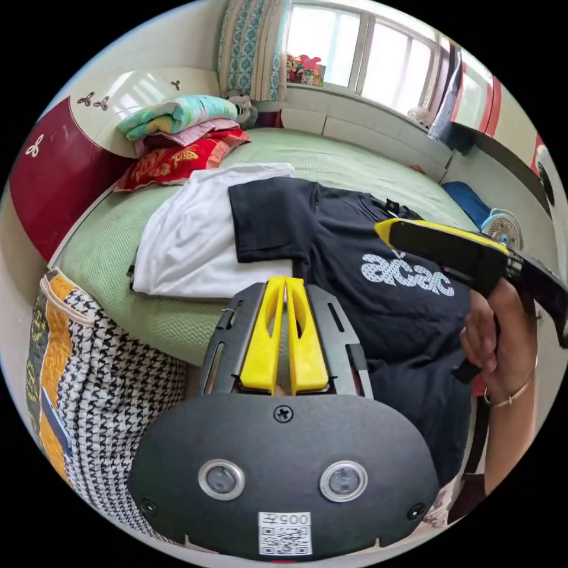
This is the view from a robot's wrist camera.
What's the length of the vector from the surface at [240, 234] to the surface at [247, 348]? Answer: About 24.7 centimeters.
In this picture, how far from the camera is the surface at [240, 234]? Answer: The surface at [240, 234] sits about 28.0 centimeters away.
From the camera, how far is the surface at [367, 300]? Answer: Its depth is about 28.1 centimeters.
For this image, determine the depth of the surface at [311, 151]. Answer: 71.7 centimeters.
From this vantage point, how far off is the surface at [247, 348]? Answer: Estimated at 7.4 centimeters.
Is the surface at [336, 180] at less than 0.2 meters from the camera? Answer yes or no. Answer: No
